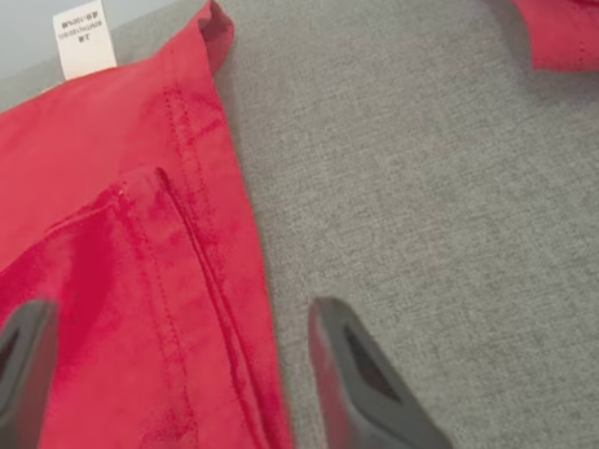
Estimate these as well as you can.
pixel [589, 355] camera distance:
13 centimeters
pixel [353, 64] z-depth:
21 centimeters
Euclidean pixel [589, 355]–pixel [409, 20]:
13 centimeters
